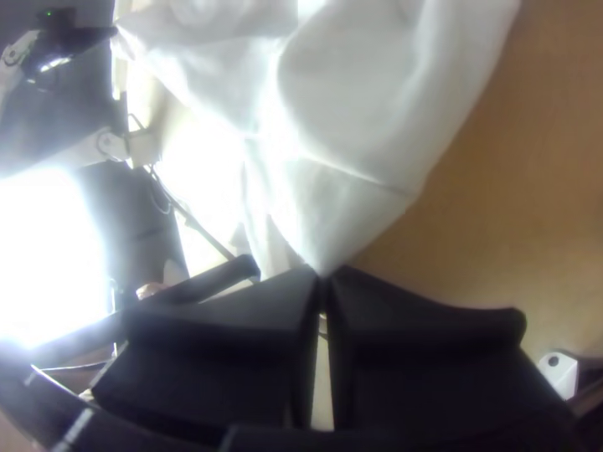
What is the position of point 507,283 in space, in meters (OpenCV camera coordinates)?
(0.115, 0.036, 0.130)

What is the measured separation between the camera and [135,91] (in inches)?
20.88

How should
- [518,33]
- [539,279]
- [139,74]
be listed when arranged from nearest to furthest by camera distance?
[518,33]
[539,279]
[139,74]

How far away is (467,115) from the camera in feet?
0.36

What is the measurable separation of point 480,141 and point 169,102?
1.374 ft

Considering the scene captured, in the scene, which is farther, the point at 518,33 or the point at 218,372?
the point at 518,33

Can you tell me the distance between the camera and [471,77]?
101mm

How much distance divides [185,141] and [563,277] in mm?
427

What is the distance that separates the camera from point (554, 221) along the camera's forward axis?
101mm

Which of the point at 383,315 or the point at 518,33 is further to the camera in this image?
the point at 518,33

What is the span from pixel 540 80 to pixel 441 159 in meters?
0.07

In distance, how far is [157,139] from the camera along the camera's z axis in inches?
18.25

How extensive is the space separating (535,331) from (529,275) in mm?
42

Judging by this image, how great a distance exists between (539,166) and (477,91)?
47 millimetres

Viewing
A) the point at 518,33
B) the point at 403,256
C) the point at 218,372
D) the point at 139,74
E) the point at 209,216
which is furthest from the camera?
the point at 139,74

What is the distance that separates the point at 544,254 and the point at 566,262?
1.4cm

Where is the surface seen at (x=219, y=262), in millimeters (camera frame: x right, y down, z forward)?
(-120, 55, 409)

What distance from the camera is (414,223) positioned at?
0.536 ft

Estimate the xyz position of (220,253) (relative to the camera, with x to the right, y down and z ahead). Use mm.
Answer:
(-115, 40, 397)

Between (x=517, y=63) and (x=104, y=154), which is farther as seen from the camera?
(x=104, y=154)

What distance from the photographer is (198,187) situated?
1.235 feet

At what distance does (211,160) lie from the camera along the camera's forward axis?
1.057 feet

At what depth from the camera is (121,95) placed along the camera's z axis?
623 millimetres
